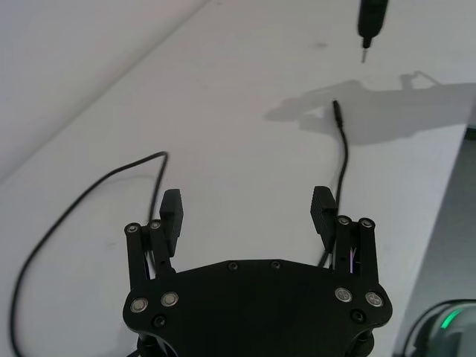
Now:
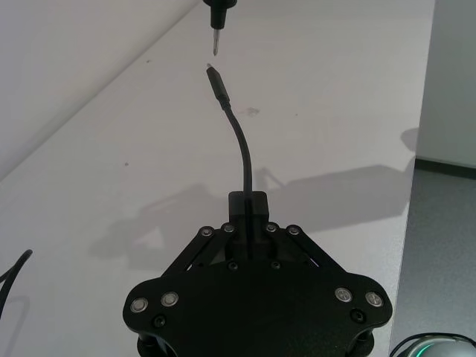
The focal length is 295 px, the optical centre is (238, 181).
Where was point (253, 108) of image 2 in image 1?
[321, 43]
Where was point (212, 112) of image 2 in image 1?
[281, 46]
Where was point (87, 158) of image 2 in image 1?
[168, 83]
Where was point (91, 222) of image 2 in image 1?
[175, 130]
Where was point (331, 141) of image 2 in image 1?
[395, 70]
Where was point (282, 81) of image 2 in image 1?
[351, 19]
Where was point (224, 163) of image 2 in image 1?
[292, 87]
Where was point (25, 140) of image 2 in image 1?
[116, 67]
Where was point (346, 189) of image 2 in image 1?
[407, 108]
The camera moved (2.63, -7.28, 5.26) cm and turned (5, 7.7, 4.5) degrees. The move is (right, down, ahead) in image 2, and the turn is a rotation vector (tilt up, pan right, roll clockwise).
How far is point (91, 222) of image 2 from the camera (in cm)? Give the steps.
In image 1: (175, 130)
Lens distortion: small
Without the rotation = (175, 130) rotated by (-5, -7.7, -4.5) degrees = (130, 162)
Disparity in y = 162 - 222 = -60 px
Pixels from centre = 162 - 181 = -19 px
Depth = (focal length * move down - pixels from centre * move ahead) / disparity = (295 * (-7.28) - (-19) * 5.26) / (-60) = (-2147.6 - (-99.94)) / (-60) = -2047.66 / (-60) = 34.1 cm
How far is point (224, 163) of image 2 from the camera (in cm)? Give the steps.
In image 1: (292, 87)
Lens distortion: small
Without the rotation = (292, 87) rotated by (-5, -7.7, -4.5) degrees = (245, 113)
Disparity in y = 113 - 163 = -50 px
Pixels from centre = 113 - 181 = -68 px
Depth = (focal length * move down - pixels from centre * move ahead) / disparity = (295 * (-7.28) - (-68) * 5.26) / (-50) = (-2147.6 - (-357.68)) / (-50) = -1789.92 / (-50) = 35.8 cm
